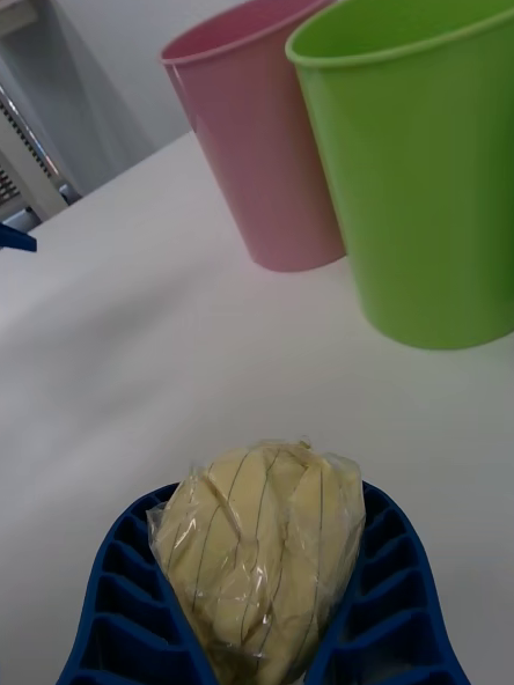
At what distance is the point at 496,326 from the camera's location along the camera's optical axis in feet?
1.091

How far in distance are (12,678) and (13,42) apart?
7.318ft

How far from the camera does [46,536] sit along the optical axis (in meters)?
0.358

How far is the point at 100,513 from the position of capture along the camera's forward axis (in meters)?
0.356

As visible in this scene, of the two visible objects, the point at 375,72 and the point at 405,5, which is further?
the point at 405,5

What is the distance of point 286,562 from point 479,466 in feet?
0.773

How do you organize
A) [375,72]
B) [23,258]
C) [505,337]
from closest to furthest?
1. [375,72]
2. [505,337]
3. [23,258]

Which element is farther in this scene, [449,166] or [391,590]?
[449,166]

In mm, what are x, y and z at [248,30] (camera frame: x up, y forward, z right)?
(316, 454, -9)

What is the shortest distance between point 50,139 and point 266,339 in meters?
2.660

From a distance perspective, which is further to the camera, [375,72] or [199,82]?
[199,82]

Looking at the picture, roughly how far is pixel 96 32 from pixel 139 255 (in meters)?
0.823

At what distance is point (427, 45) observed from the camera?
0.200 meters

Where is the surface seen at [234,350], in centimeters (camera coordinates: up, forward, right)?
(-0.7, 43.2, -2.1)

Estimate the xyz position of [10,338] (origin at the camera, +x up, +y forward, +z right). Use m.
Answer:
(0.005, 0.587, -0.319)

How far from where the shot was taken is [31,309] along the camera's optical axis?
620 mm

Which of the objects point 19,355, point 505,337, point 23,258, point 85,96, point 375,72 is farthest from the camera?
point 85,96

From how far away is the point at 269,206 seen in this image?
1.410 ft

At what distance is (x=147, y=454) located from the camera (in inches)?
14.98

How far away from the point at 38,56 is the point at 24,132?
1.448m

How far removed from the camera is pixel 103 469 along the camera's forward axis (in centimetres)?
38.6

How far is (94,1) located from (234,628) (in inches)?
50.18

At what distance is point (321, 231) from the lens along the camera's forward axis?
446 millimetres
